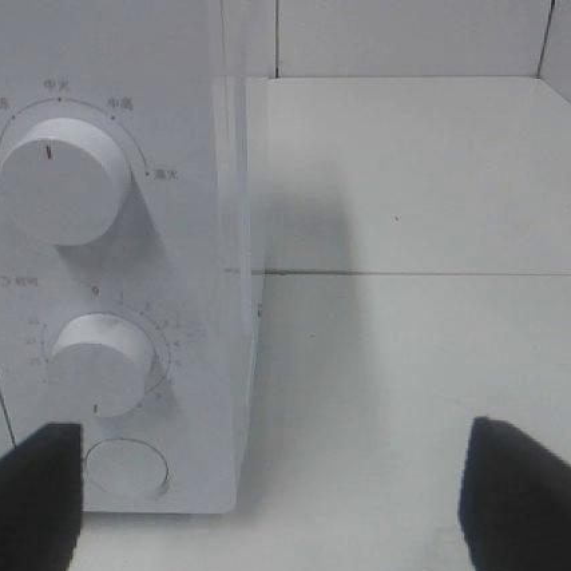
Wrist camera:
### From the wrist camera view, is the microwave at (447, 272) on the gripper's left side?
No

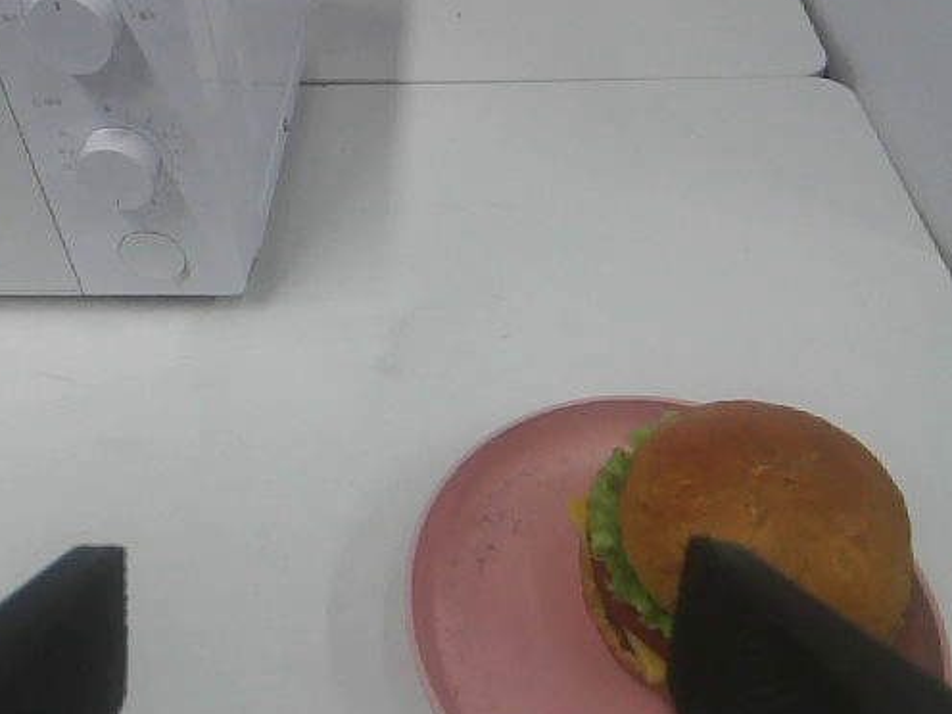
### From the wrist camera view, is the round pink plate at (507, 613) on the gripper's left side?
No

